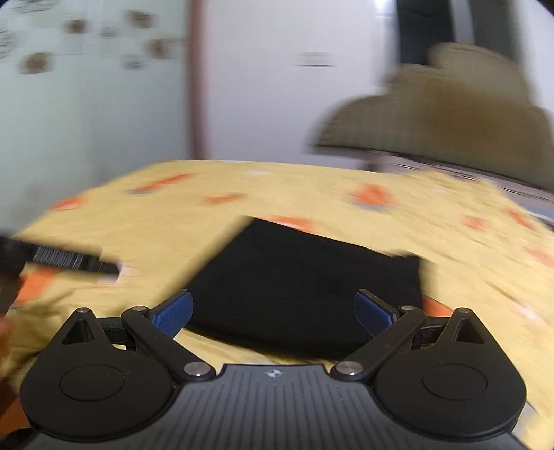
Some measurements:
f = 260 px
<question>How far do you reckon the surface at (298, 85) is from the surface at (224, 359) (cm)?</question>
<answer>148.4cm or so.</answer>
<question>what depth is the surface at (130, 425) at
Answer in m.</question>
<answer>Somewhere near 0.034m.</answer>
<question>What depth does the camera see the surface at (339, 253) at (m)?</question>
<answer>0.315m or so.</answer>
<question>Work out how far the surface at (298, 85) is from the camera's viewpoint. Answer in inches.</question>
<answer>Approximately 52.0in.</answer>
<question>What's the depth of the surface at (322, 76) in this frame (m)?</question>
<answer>Close to 1.264m.</answer>
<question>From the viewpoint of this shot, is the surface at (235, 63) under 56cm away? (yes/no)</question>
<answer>no</answer>
